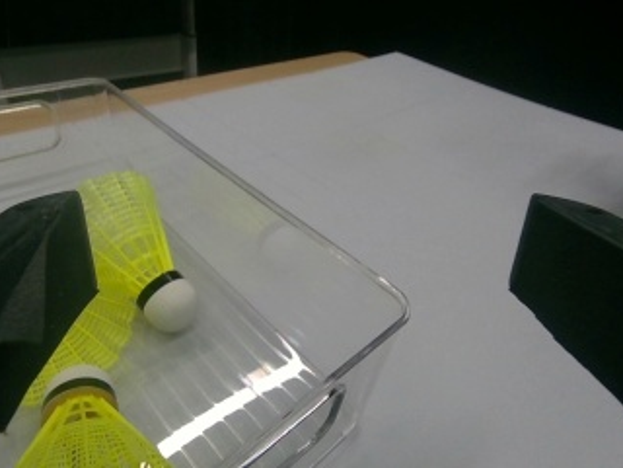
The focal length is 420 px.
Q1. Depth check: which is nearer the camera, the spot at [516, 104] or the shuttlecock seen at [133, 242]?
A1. The shuttlecock seen at [133, 242]

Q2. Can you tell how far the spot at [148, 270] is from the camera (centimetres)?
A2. About 20.4 centimetres

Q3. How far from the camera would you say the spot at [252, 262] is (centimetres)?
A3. About 21.7 centimetres

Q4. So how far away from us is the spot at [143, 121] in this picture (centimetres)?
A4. About 23.8 centimetres

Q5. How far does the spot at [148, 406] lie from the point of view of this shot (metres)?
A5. About 0.182 metres

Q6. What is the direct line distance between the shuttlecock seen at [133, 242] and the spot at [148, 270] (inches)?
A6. About 0.6 inches

